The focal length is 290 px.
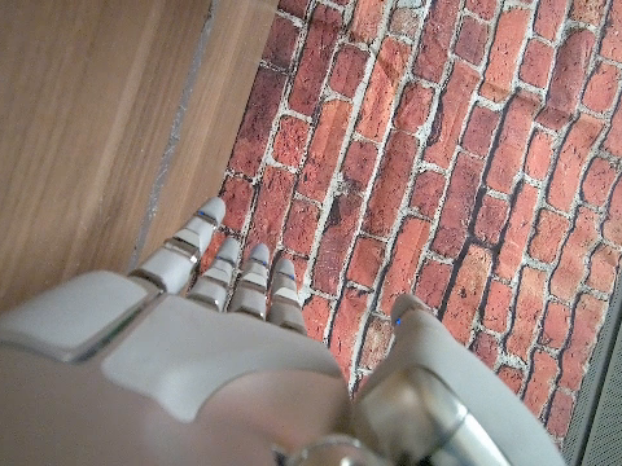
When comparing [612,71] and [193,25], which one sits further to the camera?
[612,71]

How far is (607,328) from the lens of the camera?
1.288 metres

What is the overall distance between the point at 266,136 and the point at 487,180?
438mm

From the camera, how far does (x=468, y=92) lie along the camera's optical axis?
58.7cm

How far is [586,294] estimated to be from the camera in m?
0.637

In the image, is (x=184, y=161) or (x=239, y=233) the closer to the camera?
(x=184, y=161)

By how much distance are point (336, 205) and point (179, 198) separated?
31.8cm

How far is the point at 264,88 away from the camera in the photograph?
1.740 feet

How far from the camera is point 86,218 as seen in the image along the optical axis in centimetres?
15.7

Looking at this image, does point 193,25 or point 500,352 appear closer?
point 193,25

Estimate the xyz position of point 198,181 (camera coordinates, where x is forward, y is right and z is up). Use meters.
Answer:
(0.358, -0.144, 0.060)

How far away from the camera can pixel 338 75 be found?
0.553 meters

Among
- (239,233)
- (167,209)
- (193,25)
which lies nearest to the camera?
(193,25)

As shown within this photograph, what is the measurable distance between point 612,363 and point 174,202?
5.653 feet

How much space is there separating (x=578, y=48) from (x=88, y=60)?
831mm

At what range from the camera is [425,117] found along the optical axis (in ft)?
1.897

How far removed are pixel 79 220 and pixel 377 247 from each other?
49.3 centimetres

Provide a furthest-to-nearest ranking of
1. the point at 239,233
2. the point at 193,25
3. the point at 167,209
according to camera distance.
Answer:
the point at 239,233 → the point at 167,209 → the point at 193,25

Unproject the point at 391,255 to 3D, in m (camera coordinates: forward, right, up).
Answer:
(0.574, 0.155, -0.041)

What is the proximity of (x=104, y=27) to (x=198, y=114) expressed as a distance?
158 millimetres

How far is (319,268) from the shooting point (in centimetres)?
55.4

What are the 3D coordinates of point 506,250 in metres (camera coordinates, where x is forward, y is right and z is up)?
(0.604, 0.384, -0.033)

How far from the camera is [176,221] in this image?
0.317m
